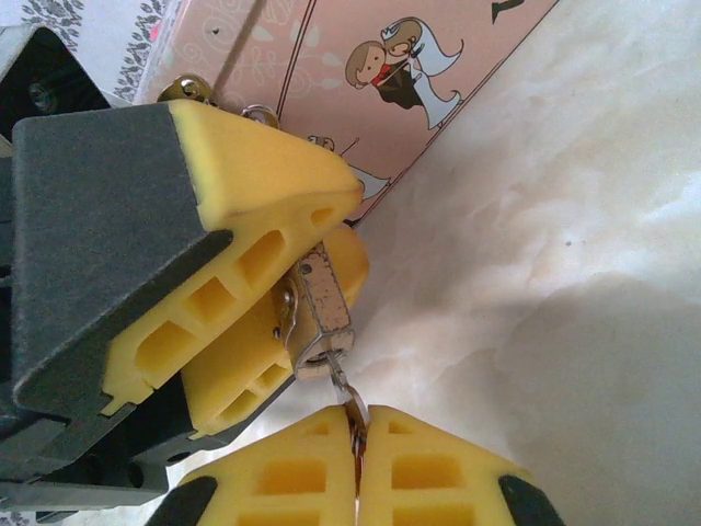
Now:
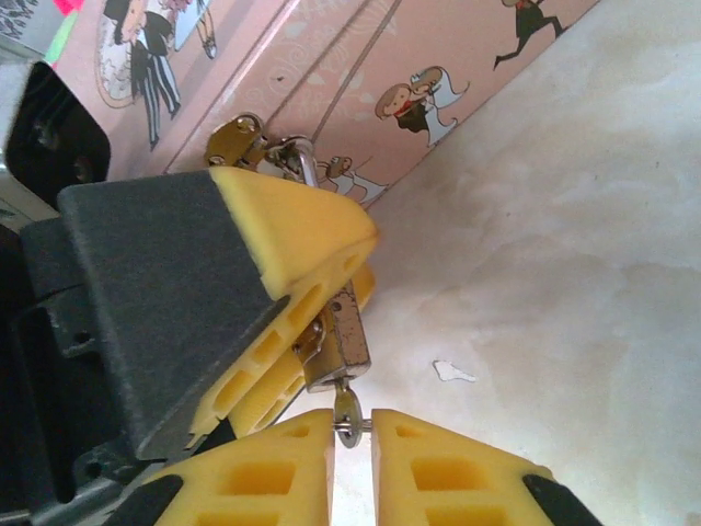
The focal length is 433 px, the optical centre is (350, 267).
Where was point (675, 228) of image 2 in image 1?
out of view
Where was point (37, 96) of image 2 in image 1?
moved
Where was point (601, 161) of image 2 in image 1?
out of view
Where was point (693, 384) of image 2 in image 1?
out of view
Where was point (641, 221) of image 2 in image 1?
out of view
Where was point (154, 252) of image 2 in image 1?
moved
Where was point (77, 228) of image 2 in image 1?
moved
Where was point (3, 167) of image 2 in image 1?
out of view
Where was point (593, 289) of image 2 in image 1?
out of view
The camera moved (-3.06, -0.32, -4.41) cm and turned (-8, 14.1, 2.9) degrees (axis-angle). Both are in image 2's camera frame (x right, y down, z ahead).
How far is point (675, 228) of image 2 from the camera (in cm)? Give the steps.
In image 1: out of view, so can't triangulate
Depth by eye ≈ 11.7 cm
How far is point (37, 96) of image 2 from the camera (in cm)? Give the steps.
In image 1: it moved, so can't triangulate
Depth by eye ≈ 12.6 cm
